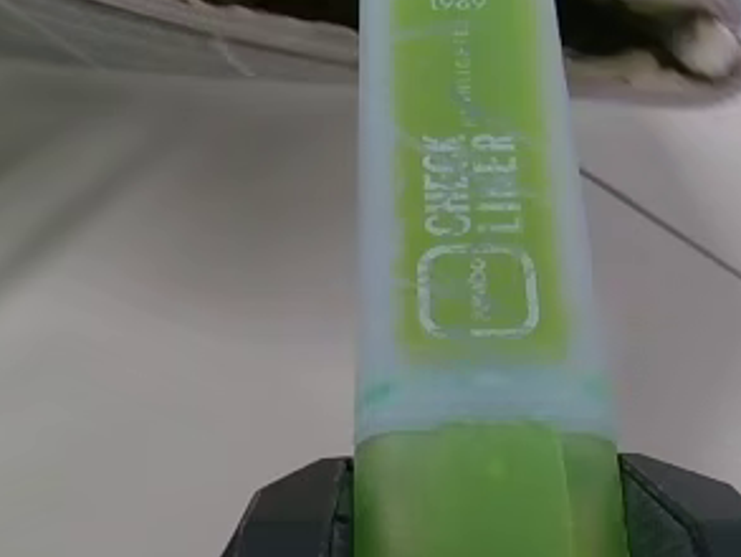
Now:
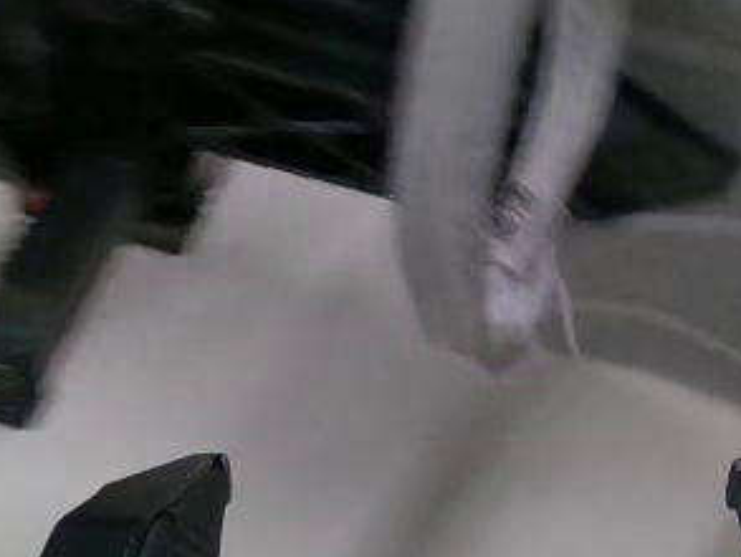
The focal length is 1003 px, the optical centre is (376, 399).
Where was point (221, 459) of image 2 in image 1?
on the gripper
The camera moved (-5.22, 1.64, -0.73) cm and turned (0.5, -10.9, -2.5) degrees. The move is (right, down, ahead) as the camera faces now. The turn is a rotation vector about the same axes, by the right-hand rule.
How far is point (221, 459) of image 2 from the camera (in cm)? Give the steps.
In image 1: it moves with the camera, so can't triangulate
Depth: about 10.7 cm
